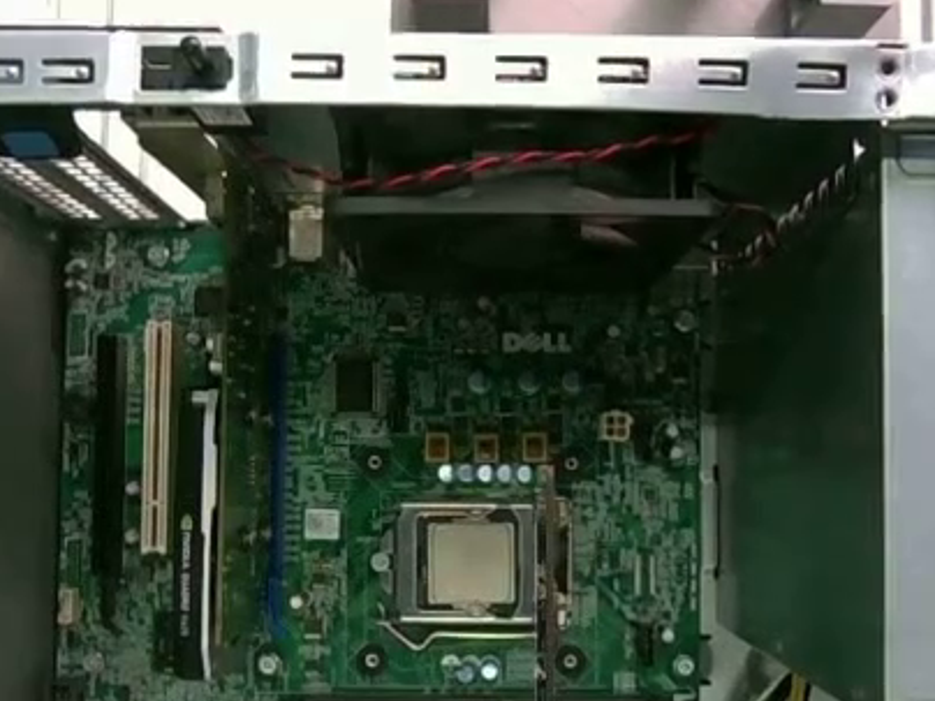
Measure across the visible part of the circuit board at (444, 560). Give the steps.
Actual size ≈ 24.2 cm
Edge pixels: (62, 546), (698, 570)
Apparent size = √((698 - 62)² + (570 - 546)²) = 636 px
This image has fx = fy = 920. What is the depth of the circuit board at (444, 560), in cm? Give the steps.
Depth = focal length · actual size / apparent size = 920 · 24.2 / 636 = 35.0 cm
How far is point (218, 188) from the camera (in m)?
0.284
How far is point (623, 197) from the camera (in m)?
0.213
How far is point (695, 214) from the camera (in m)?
0.212
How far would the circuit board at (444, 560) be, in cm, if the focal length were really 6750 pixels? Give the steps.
Depth = focal length · actual size / apparent size = 6750 · 24.2 / 636 = 256.8 cm
